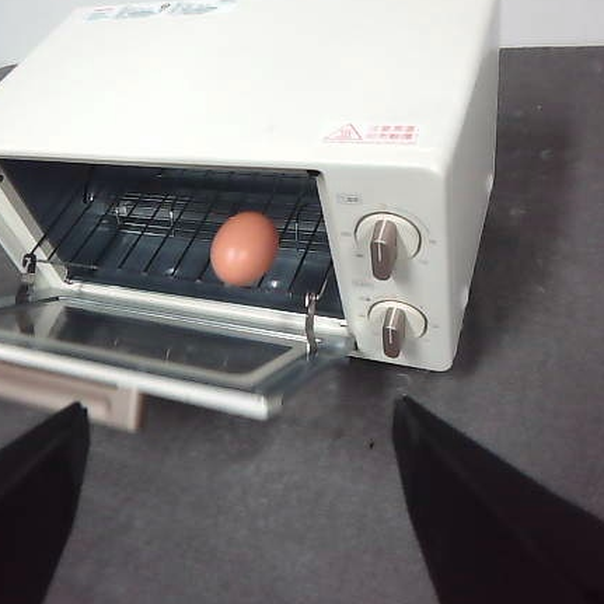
Tell me whether the cream toaster oven at (271,74) is above or below the gripper axis in the wrist view, and how far. Use centimeters.

up by 4.1 cm

What lateral offset do the fingertips have to make up to be aligned with the cream toaster oven at (271,74)? Use centimeters.

right by 2.0 cm

How far ahead of the fingertips, along the gripper's axis, is the reddish-brown egg at (243,247)? Use centimeters.

29.1 cm

Given the gripper's current pointing direction, how far ahead of the fingertips is the cream toaster oven at (271,74)? Use centimeters.

31.9 cm

